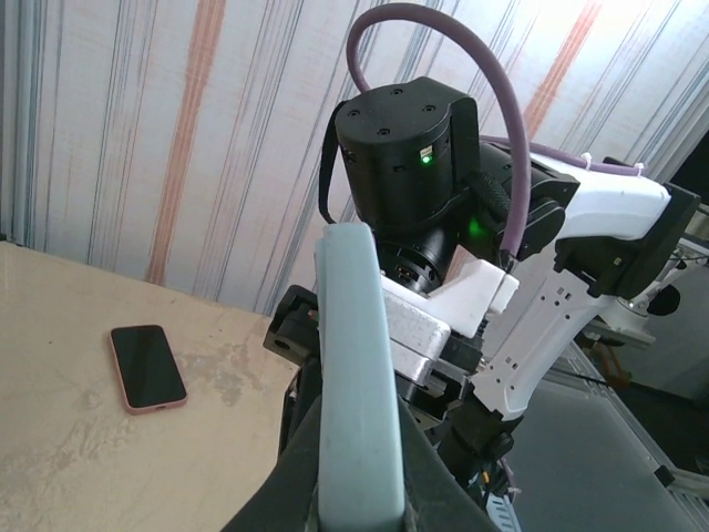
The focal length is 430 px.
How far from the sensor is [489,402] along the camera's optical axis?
0.54 metres

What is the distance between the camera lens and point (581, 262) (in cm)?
47.2

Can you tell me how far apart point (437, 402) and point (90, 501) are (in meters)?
0.40

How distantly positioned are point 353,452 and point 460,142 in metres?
0.19

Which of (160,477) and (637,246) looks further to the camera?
(160,477)

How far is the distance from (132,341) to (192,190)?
274 mm

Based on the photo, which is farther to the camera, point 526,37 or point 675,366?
point 675,366

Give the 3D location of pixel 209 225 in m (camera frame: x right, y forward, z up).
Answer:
(-0.249, 0.765, 0.067)

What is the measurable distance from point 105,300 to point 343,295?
2.259 feet

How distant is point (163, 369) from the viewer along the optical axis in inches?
22.70

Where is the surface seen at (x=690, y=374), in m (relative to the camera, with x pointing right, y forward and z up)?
(2.216, 2.779, -0.721)

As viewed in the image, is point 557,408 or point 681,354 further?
point 681,354

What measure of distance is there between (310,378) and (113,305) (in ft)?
1.89

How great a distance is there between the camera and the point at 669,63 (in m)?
0.68

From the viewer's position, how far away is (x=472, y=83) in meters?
0.68

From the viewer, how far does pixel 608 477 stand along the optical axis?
747 mm

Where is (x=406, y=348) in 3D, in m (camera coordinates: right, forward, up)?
(0.019, 0.147, -0.029)

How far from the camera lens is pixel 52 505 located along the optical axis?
0.40 m

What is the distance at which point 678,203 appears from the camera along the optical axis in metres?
0.39

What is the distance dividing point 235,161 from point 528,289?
49.5cm

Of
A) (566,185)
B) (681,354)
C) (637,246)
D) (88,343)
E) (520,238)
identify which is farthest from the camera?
(681,354)

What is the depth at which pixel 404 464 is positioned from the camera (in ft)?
0.22

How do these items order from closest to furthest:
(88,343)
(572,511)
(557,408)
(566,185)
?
(566,185) < (88,343) < (572,511) < (557,408)
